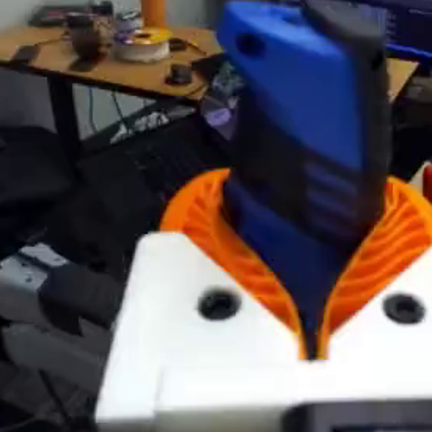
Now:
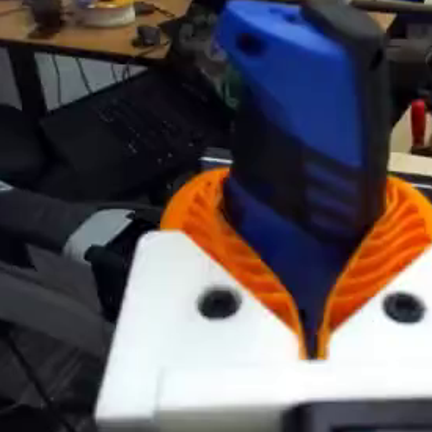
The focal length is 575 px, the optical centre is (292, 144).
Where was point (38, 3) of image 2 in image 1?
[79, 35]
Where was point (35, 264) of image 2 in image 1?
[83, 333]
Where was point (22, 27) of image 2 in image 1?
[63, 58]
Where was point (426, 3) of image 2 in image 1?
out of view
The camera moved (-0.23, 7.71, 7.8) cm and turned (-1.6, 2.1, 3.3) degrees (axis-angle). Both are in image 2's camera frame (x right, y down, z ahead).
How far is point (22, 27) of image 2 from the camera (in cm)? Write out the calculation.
Same point in image 1: (63, 58)
Lens distortion: small
Without the rotation = (63, 58) rotated by (1.6, -2.1, -3.3) degrees = (32, 54)
Shift in y = 54 - 27 = 27 px
Pixels from centre = 54 - 144 = -90 px
Depth = (focal length · move down - pixels from centre · move ahead) / shift = (575 · 7.71 - (-90) · 7.8) / 27 = (4433.25 - (-702)) / 27 = 5135.25 / 27 = 190.2 cm
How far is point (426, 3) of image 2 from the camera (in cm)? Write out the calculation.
Same point in image 1: out of view, so can't triangulate
Depth by eye ≈ 212.4 cm
